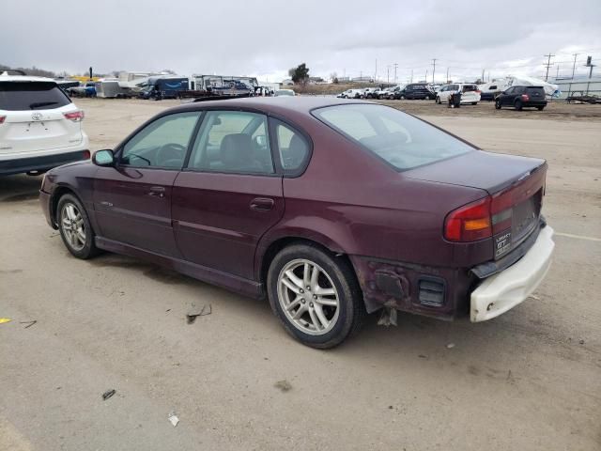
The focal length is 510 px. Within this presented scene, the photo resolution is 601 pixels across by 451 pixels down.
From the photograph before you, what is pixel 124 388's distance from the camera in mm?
3043

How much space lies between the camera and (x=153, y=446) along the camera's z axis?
257 centimetres

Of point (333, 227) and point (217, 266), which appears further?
point (217, 266)

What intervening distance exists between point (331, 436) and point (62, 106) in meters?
7.38

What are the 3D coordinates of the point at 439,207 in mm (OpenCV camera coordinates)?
(743, -98, 2760)

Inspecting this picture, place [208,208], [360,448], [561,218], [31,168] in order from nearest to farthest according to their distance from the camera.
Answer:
[360,448], [208,208], [561,218], [31,168]

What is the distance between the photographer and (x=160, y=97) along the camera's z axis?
171 ft

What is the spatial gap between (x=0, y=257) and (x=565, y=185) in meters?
8.06

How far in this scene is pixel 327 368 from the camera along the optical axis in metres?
3.21

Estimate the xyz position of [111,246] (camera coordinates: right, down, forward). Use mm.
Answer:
(-1774, 198, 4824)

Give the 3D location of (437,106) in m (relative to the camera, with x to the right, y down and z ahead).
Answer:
(9.50, -8.26, 35.78)

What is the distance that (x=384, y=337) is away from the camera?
11.8 ft

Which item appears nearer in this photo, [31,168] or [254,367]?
[254,367]

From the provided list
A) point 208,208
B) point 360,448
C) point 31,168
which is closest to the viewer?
point 360,448

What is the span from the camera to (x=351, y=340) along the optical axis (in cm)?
353

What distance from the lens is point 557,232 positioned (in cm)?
574

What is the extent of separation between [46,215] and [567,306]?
5.09 metres

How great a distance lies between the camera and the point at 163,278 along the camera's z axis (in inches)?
186

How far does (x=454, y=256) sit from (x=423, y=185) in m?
0.43

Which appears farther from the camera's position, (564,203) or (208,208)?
(564,203)

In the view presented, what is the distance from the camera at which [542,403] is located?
9.25 ft

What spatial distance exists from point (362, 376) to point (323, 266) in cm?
71

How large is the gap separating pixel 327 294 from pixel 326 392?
1.98 feet
